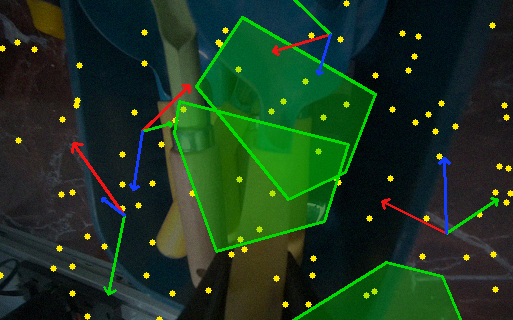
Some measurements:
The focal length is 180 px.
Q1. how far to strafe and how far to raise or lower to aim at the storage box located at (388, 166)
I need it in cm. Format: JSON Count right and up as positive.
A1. {"right_cm": 6.0, "up_cm": 4.9}

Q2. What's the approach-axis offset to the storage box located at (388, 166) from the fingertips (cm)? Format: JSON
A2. {"value_cm": 0.8}

